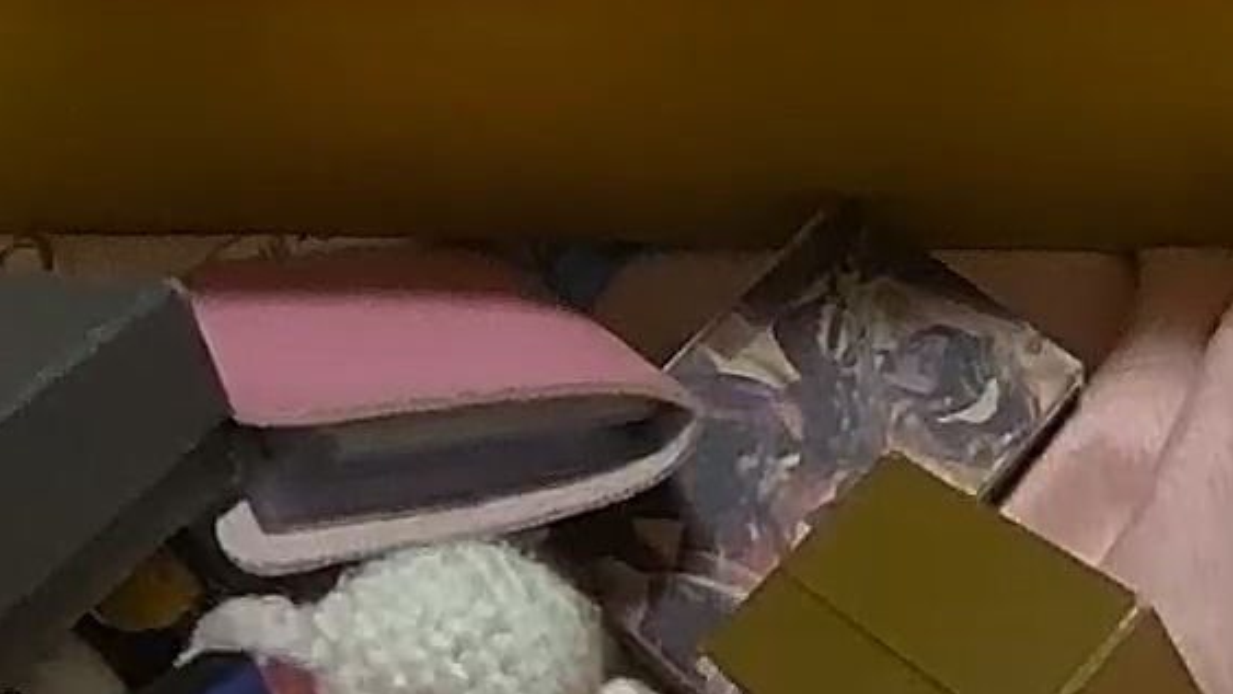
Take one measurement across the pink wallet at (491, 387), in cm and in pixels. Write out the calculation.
Actual size ≈ 6.5 cm
Opposite edges: (240, 420), (655, 367)
Apparent size = √((655 - 240)² + (420 - 367)²) = 418 px
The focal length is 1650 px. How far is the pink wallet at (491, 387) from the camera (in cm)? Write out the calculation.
Distance from the camera = focal length × actual size / apparent size = 1650 × 6.5 / 418 = 25.7 cm
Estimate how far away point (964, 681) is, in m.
0.215
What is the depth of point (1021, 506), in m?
0.286
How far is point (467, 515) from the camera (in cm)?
24.2
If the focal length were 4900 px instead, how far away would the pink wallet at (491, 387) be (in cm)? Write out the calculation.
Distance from the camera = focal length × actual size / apparent size = 4900 × 6.5 / 418 = 76.2 cm
